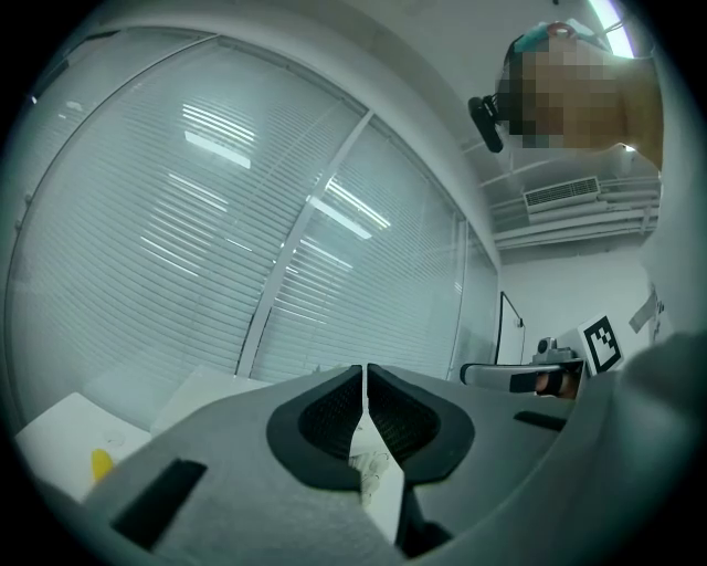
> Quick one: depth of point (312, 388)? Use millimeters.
71
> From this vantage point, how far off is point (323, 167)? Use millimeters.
560
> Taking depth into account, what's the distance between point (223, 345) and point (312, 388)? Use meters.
0.457
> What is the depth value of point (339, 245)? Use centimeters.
58.7
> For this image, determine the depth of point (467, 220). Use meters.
1.319
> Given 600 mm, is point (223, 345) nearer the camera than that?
Yes
